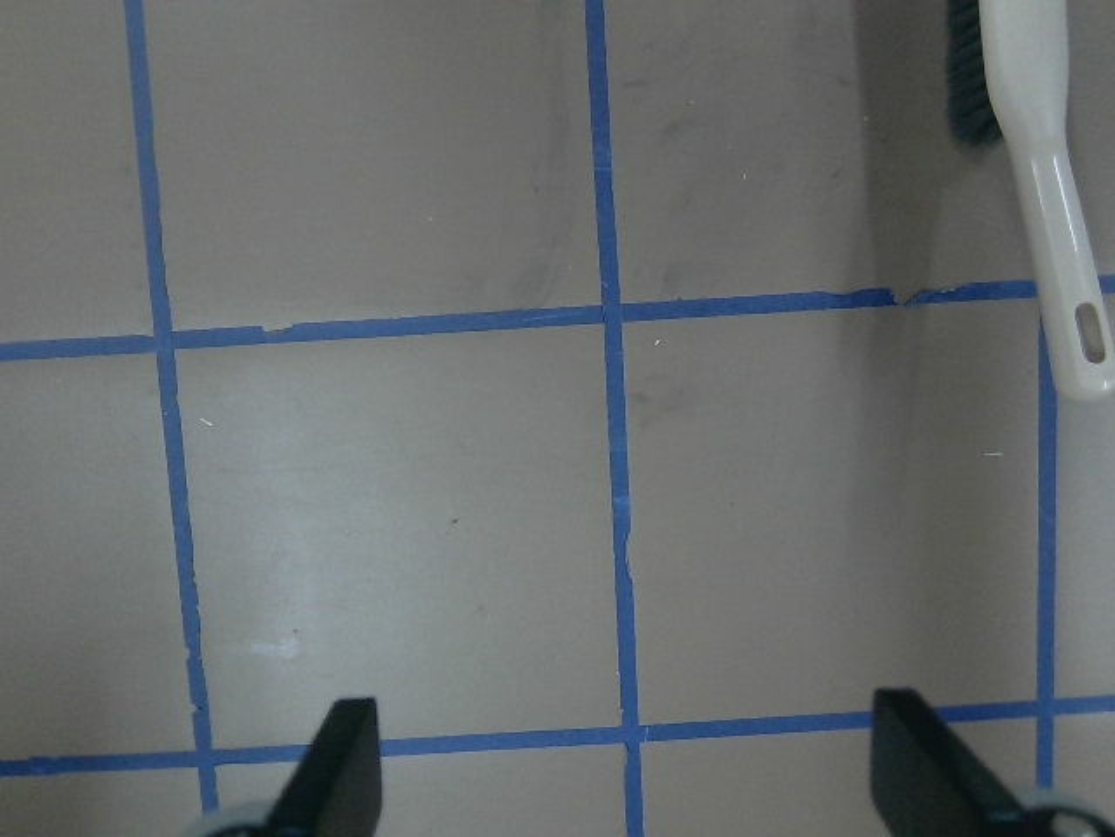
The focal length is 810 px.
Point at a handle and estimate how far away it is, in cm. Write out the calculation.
Pixel: (1074, 314)
Opposite edges: (1041, 143), (1091, 399)
Size in the image = sqrt((1091 - 1041)^2 + (399 - 143)^2) = 261 px
Actual size ≈ 12.1 cm
Distance = focal length * actual size / size in the image = 810 * 12.1 / 261 = 37.6 cm
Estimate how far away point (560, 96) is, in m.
0.43
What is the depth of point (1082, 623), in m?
0.46
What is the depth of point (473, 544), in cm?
45.2
